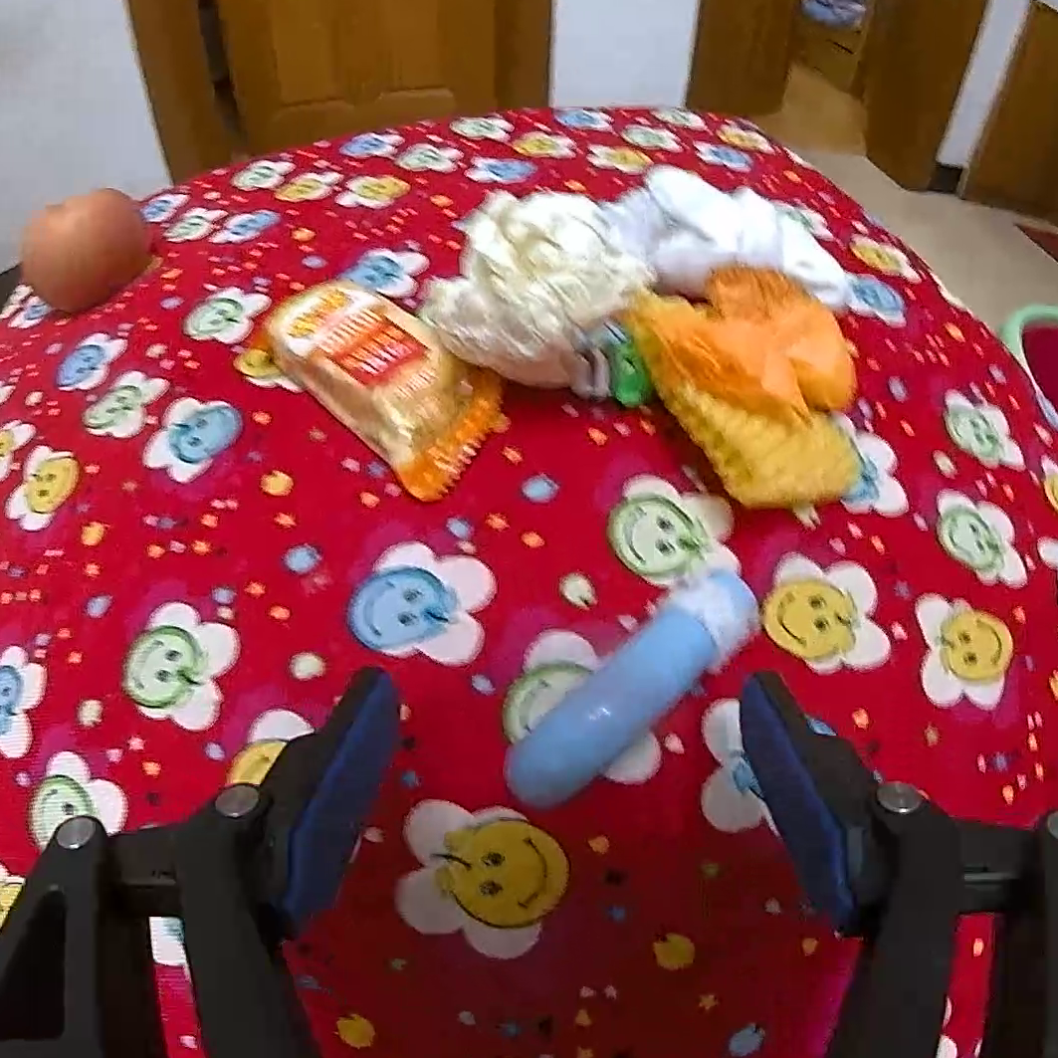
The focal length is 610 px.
If this photo were flipped left to right, which half would the part of the yellow waffle-textured cloth @ 768,443 appear in, right or left?

Left

Is it false that the apple sits right of the photo's centre?

Yes

If the apple and the orange snack wrapper traded places, would the apple end up to the right or left of the orange snack wrapper?

Right

If you set aside whichever of the apple and the small pale-blue plastic bottle @ 634,692 is farther from the camera, is the apple what remains?

No

Suppose the apple were placed in the small pale-blue plastic bottle @ 634,692's spot. Would it appear larger in the camera image than it does now?

Yes

Along the camera's left-right direction, which way would the small pale-blue plastic bottle @ 634,692 have to move to get closer to the orange snack wrapper: right or left?

Left

